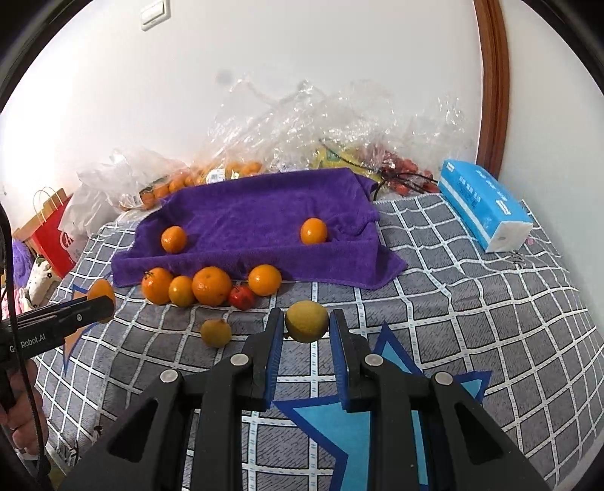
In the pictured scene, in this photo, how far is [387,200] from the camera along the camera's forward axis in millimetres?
351

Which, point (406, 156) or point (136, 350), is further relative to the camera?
point (406, 156)

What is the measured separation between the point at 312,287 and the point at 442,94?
532 millimetres

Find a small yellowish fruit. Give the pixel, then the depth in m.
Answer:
(307, 321), 0.114 m

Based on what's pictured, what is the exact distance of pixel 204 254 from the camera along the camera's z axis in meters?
0.241

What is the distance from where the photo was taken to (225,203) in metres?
0.396

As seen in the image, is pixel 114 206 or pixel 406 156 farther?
pixel 114 206

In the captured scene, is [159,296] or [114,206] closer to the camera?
[159,296]

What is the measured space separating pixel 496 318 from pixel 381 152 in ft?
1.050

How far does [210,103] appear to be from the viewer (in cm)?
41.7

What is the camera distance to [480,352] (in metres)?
0.146

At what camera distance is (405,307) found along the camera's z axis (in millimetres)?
186

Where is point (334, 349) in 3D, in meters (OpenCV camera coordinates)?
(0.013, 0.041, 0.098)

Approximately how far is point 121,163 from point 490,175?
667 mm

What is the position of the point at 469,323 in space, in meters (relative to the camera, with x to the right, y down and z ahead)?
(0.148, 0.060, 0.167)

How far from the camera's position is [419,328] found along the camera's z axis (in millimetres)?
178

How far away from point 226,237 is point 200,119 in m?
0.350

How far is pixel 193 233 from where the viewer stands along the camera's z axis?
33.4cm
